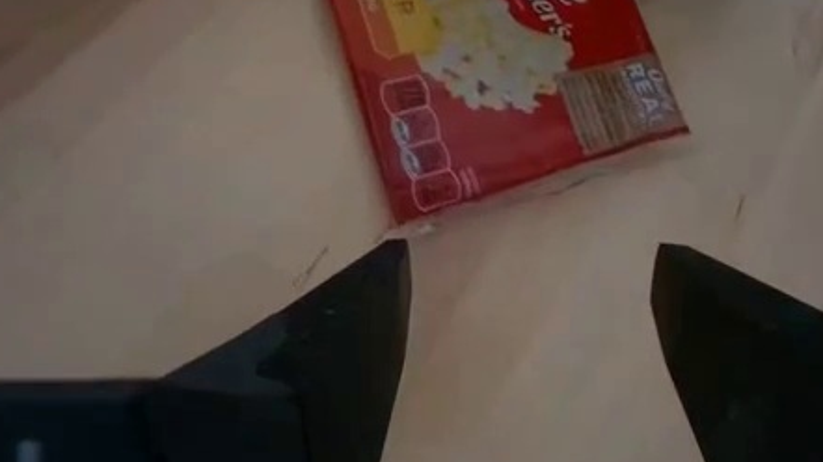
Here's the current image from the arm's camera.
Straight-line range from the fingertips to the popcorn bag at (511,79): 9.4 centimeters.
